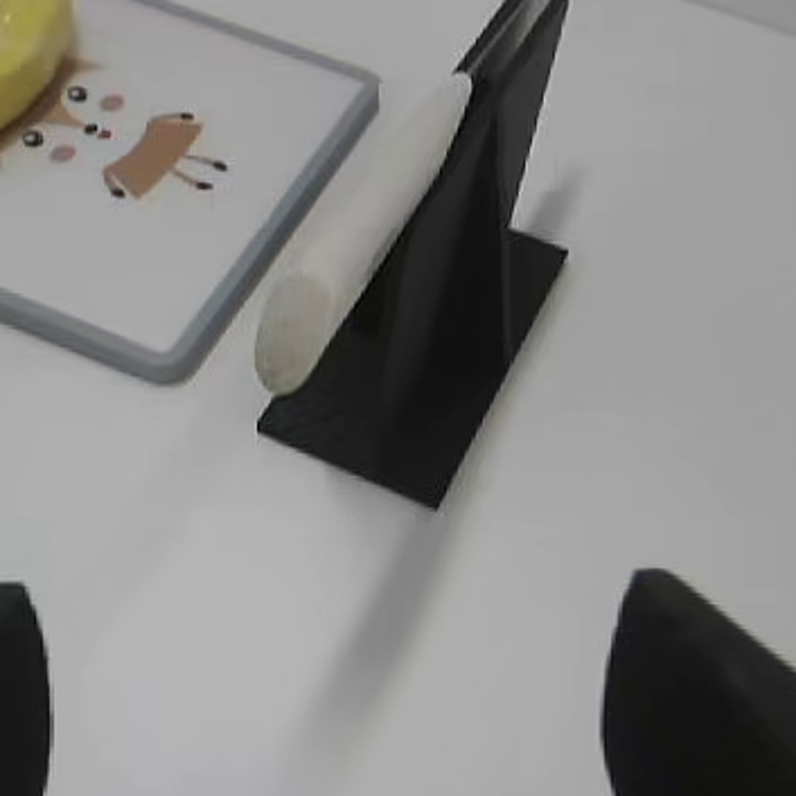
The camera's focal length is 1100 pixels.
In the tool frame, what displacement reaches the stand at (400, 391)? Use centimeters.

2.9 right, then 8.0 down, then 28.0 forward

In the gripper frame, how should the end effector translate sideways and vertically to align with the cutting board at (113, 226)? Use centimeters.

8.9 left, then 4.1 down

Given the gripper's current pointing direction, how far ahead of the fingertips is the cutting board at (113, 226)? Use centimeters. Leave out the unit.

37.6

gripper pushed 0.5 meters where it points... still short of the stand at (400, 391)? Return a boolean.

false

